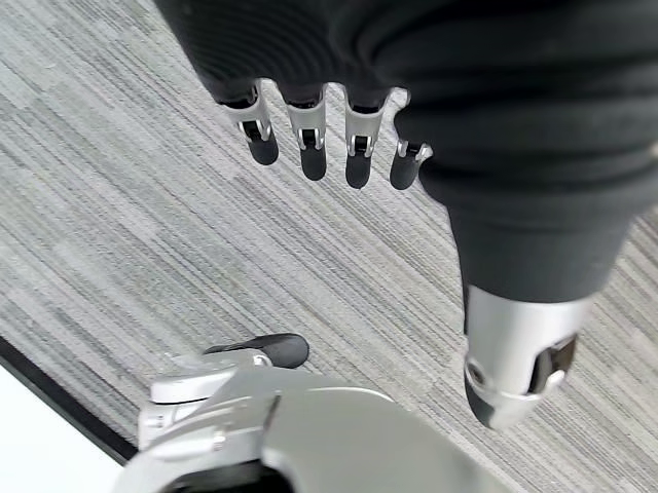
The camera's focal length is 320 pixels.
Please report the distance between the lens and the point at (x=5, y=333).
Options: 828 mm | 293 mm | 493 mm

493 mm

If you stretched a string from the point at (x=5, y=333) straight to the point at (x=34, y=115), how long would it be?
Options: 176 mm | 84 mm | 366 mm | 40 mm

366 mm

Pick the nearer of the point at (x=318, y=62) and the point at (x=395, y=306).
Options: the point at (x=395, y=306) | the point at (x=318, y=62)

the point at (x=318, y=62)

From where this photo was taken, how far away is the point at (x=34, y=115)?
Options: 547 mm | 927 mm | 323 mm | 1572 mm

547 mm

